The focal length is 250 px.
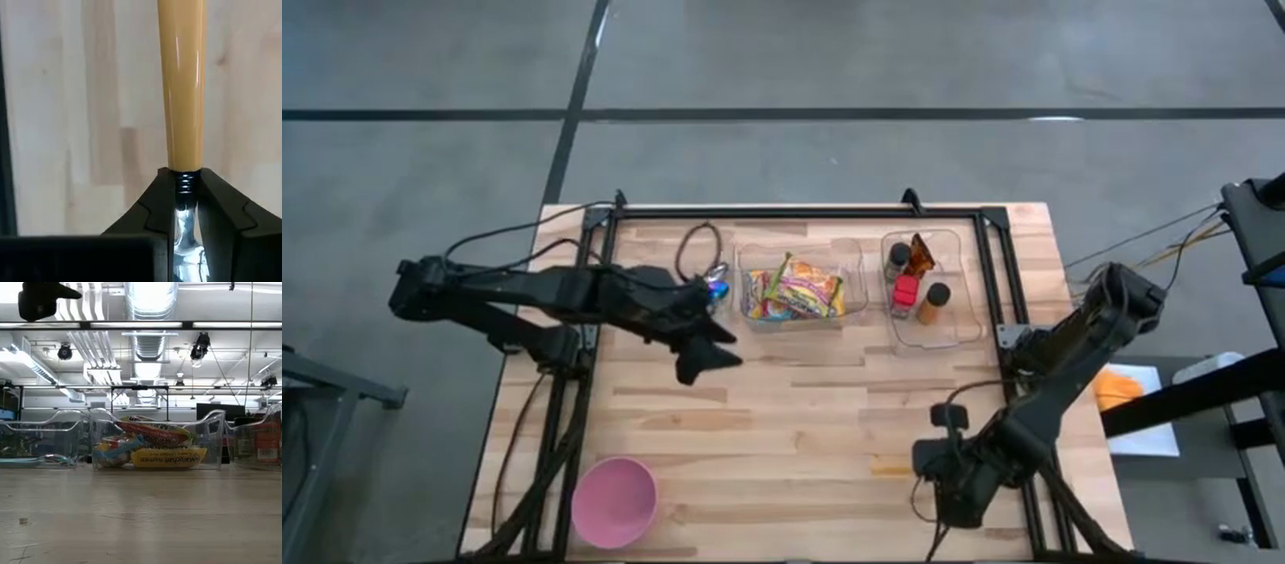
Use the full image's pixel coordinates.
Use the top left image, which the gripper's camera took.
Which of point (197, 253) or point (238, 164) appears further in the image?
point (238, 164)

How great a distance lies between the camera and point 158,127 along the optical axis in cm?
20.4

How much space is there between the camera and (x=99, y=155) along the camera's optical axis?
0.700 ft

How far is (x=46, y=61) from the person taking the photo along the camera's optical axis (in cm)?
21.4

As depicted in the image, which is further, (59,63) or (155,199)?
(59,63)

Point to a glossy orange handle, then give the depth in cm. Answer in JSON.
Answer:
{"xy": [180, 78], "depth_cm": 9.0}

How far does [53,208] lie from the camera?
0.223 metres

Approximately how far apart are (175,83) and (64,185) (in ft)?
0.528

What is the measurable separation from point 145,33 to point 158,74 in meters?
0.034

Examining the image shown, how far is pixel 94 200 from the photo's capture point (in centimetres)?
21.7

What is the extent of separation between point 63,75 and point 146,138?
8.5cm

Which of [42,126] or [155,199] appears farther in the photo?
[42,126]

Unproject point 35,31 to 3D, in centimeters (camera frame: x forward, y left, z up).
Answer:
(21.3, 8.4, 8.9)

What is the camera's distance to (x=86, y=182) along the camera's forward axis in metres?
0.217

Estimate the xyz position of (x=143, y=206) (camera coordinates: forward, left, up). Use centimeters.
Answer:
(7.3, -0.1, -1.9)

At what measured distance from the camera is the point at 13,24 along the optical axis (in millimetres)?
215

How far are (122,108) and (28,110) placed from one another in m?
0.079

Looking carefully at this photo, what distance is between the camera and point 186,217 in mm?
95
